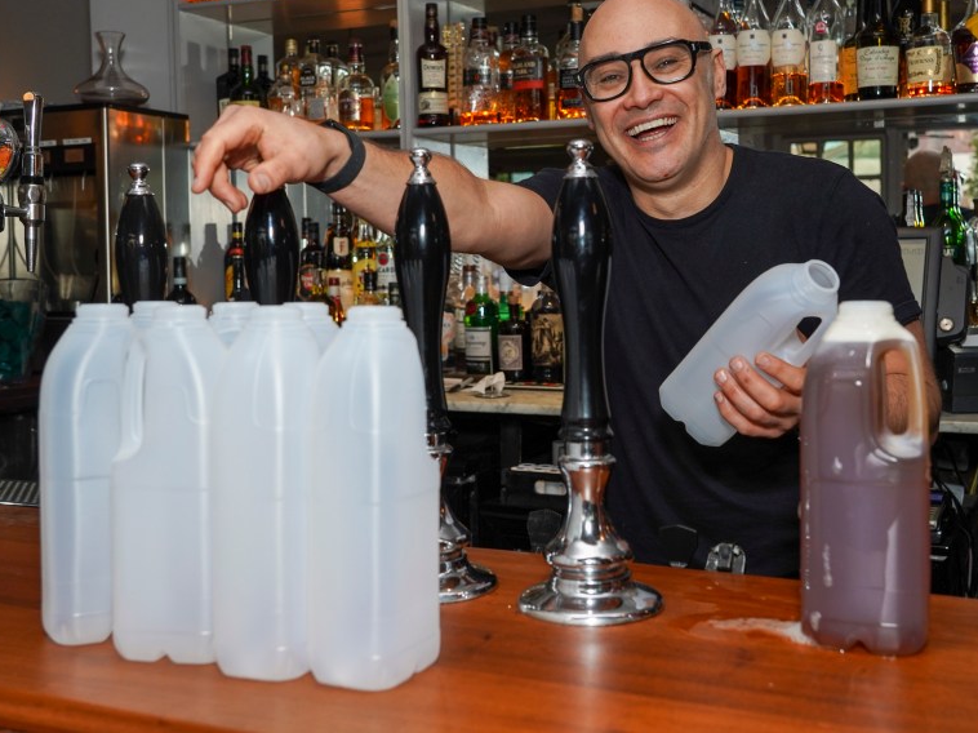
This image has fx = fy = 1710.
[INFO] nearer of the bar pump near 587,426 and the black framed glasses: the bar pump
[INFO] the black framed glasses near 652,62–the bar pump near 587,426 distance: 0.63m
[INFO] range offset the spot at 635,431 behind the spot at 241,391: 0.62m
[INFO] front-most of the spot at 849,541, the spot at 854,231: the spot at 849,541
